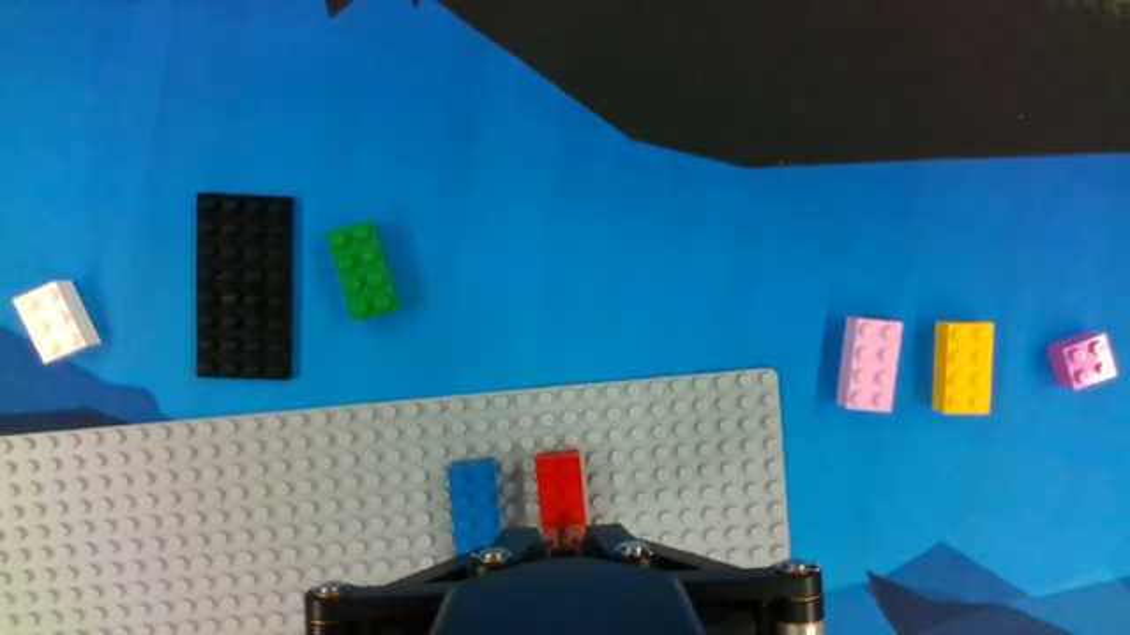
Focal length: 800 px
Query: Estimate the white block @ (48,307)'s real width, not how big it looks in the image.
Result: 2.0cm
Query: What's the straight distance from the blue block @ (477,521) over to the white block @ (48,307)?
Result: 16.5cm
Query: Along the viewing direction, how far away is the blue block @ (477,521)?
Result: 28.0cm
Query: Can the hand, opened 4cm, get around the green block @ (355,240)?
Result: yes
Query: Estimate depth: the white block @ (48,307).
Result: 27.5cm
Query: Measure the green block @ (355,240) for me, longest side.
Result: 3.1cm
